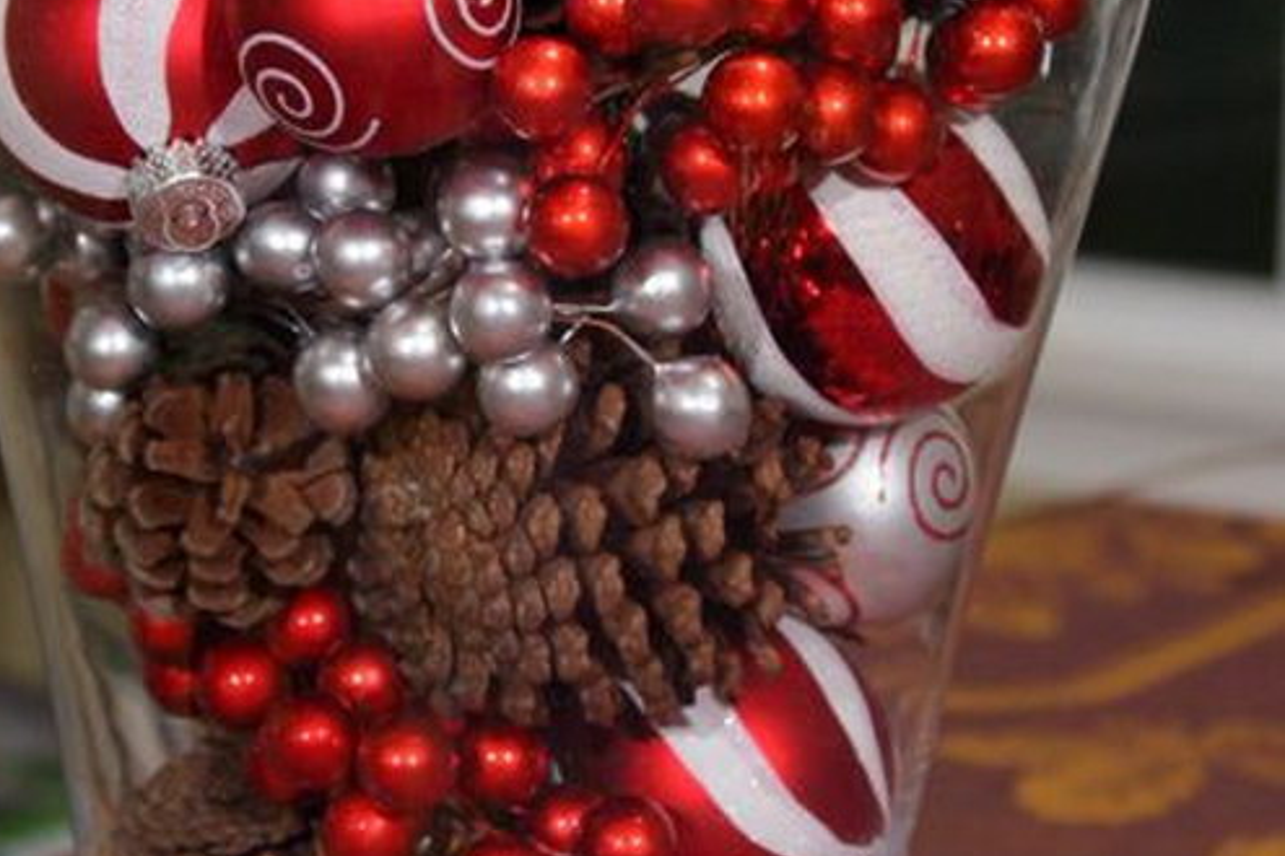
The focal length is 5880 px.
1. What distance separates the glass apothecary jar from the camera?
90.9 centimeters
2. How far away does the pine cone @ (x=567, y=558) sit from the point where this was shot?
91.9 centimeters
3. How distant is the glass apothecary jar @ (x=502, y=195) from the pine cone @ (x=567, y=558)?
5.9 centimeters
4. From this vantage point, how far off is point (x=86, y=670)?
97.9 centimeters
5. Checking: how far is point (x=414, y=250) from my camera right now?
91.2 centimeters
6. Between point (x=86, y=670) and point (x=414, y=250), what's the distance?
11.3 centimeters
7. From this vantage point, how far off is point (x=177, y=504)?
93.8 centimeters
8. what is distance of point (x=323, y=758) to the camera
92.9 centimeters
